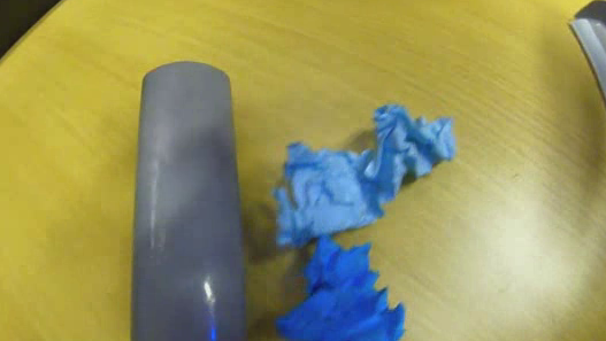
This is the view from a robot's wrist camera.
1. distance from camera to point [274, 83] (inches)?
It's roughly 7 inches from the lens.
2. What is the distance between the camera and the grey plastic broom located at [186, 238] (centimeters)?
I'd say 10 centimeters.
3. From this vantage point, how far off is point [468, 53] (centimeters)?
19 centimeters.
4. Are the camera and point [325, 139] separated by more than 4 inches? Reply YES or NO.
YES
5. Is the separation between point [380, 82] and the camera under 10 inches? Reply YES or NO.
YES
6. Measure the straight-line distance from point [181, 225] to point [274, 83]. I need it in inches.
The distance is about 5 inches.
